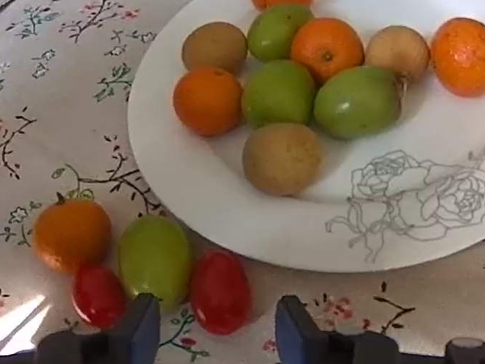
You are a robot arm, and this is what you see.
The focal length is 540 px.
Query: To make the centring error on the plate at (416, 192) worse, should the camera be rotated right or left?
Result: left
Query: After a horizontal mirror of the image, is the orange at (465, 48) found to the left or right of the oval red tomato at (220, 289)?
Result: left
